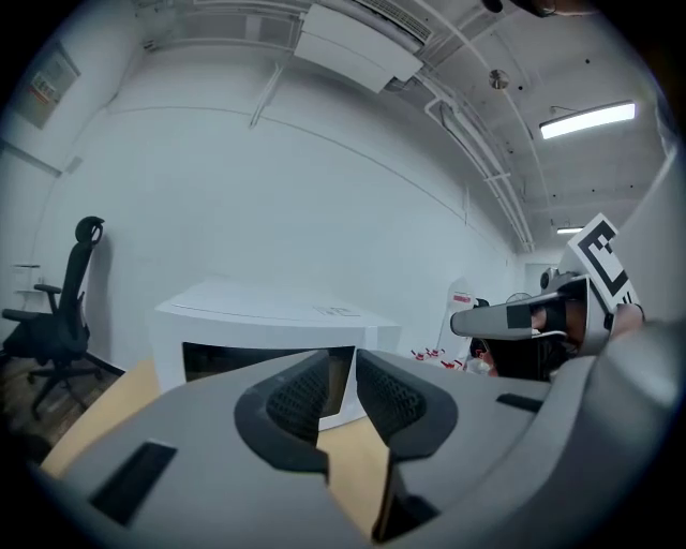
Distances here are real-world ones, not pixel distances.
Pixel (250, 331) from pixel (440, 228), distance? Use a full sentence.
The distance of pixel (250, 331) from pixel (440, 228) is about 212.5 centimetres.

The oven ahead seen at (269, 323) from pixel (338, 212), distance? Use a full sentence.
The distance of the oven ahead seen at (269, 323) from pixel (338, 212) is about 111.1 centimetres.

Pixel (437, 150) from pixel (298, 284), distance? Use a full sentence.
The distance of pixel (437, 150) from pixel (298, 284) is about 255.6 centimetres.

